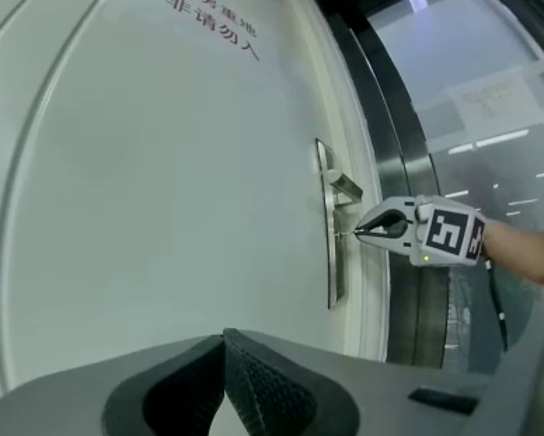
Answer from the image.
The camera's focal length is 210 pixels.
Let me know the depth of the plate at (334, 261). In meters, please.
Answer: 0.402 m.
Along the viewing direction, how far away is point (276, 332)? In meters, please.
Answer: 0.257 m.
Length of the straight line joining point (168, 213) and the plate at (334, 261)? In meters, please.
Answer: 0.323 m.
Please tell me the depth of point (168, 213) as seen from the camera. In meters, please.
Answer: 0.172 m.
